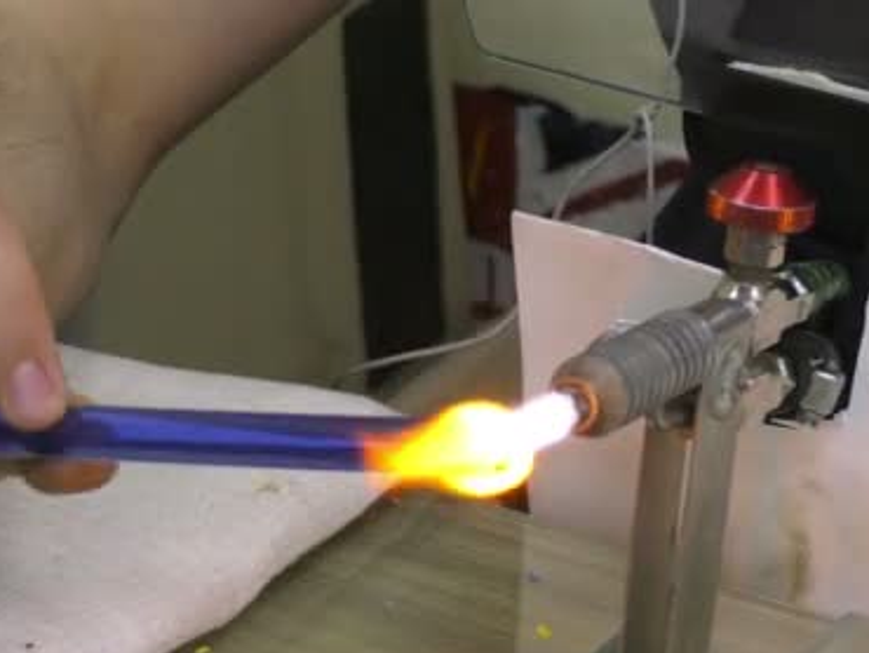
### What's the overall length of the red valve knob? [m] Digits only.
0.030

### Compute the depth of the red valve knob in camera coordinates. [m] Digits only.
0.767

